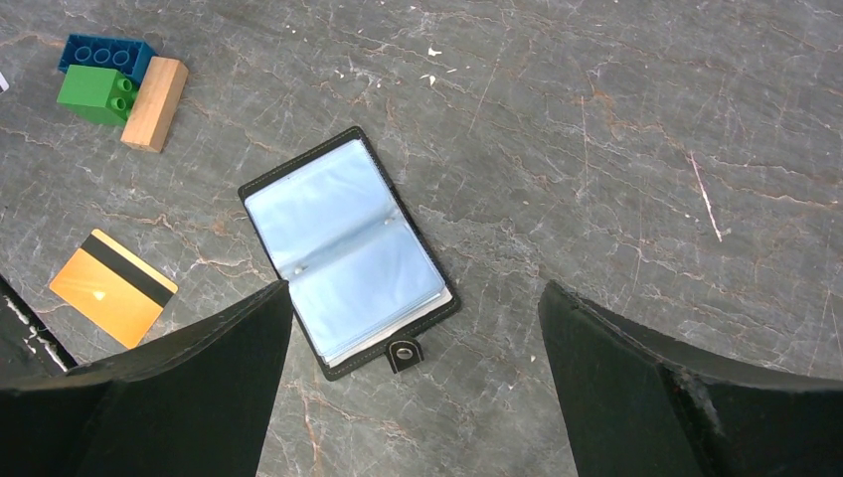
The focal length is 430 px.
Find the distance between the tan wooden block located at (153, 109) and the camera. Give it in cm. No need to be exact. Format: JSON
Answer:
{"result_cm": 33}
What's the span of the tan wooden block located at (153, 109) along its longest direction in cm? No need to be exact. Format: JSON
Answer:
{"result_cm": 8}
